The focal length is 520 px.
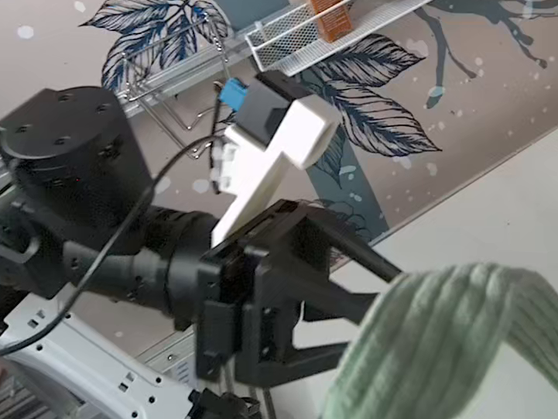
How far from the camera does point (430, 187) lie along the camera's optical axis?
3.029 ft

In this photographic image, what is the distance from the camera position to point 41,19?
685 mm

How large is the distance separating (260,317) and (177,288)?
0.060 meters

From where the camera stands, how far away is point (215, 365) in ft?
0.948

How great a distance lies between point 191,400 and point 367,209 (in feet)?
1.494

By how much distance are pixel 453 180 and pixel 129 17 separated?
59.4 centimetres

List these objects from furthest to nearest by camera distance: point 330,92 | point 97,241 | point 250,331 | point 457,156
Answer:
1. point 457,156
2. point 330,92
3. point 97,241
4. point 250,331

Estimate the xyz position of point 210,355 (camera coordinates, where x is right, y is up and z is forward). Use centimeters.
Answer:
(-3.1, -6.7, 28.6)

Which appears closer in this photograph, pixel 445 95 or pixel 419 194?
pixel 445 95

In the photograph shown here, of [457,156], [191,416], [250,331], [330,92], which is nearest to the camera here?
[250,331]

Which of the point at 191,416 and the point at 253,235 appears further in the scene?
the point at 191,416

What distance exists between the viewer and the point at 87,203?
0.295m

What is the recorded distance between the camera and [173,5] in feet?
2.312

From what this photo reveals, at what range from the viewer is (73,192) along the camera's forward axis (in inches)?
11.38

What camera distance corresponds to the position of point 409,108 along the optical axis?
33.20 inches

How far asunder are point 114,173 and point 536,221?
0.634m

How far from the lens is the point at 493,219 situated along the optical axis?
763mm

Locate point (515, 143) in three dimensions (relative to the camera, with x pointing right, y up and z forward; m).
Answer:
(0.448, 0.116, 0.918)

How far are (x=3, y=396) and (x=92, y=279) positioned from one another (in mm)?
825

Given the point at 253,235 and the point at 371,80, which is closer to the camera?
the point at 253,235

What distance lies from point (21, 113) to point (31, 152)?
0.040 m

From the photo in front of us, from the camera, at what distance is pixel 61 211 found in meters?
0.298

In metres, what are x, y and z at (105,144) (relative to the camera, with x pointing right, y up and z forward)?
(-0.086, 0.033, 0.284)
